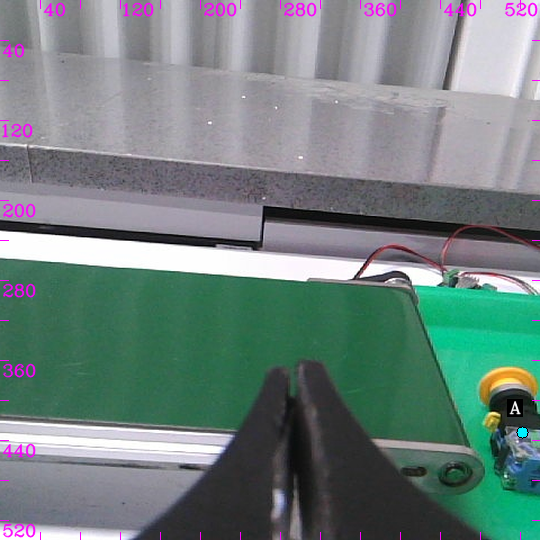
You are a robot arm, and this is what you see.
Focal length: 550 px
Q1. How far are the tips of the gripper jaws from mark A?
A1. 257 millimetres.

